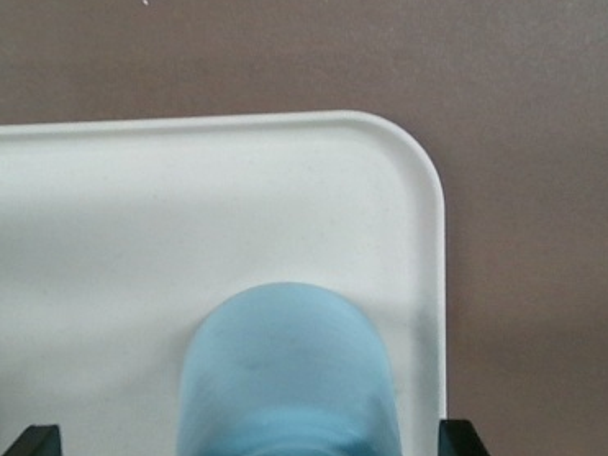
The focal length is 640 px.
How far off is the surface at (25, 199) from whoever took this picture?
8.5 inches
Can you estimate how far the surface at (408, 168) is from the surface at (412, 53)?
1.6 inches
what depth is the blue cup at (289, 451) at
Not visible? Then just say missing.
5.5 inches
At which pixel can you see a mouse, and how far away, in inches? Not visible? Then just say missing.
missing
